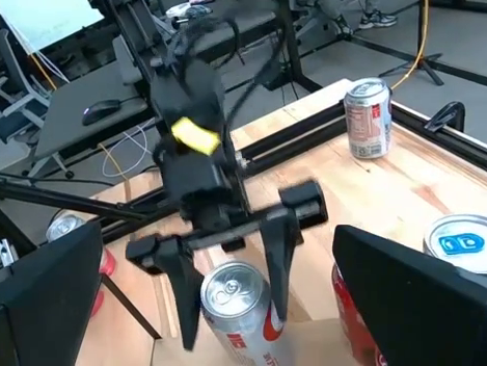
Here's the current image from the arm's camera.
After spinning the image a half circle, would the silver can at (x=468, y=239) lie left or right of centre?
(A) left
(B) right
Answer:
(A)
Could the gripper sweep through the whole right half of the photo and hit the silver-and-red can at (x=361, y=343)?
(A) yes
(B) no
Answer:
(A)
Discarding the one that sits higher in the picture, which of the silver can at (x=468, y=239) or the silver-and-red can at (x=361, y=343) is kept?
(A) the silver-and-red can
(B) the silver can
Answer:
(A)
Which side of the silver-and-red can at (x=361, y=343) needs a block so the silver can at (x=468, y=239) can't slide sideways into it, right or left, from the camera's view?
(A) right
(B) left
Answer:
(A)
